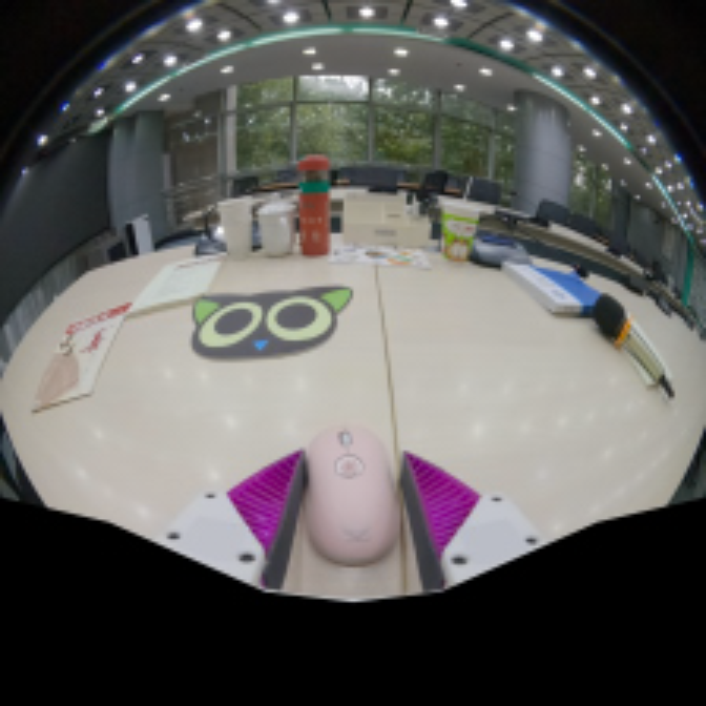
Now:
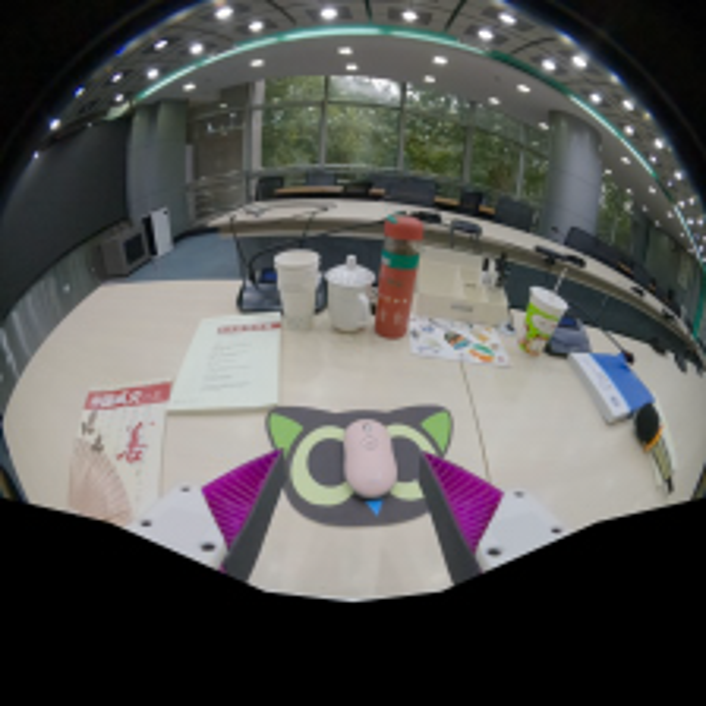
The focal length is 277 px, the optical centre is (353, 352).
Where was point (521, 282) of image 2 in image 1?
hidden
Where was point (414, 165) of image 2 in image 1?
[388, 159]
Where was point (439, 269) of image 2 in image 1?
[364, 206]
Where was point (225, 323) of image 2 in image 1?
[181, 263]
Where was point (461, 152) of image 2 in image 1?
[432, 142]
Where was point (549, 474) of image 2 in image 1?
[466, 335]
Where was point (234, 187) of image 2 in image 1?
[211, 191]
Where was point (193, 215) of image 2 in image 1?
[173, 221]
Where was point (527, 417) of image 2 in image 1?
[441, 297]
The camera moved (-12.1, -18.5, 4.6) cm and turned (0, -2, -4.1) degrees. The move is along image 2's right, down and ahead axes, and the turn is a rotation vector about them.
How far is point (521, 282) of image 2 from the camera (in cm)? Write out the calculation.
In image 1: hidden, so can't triangulate
Depth by eye ~ 275.7 cm
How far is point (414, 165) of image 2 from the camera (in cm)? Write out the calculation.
In image 1: (388, 159)
Lens distortion: too large to triangulate
Depth by eye ~ 404.0 cm
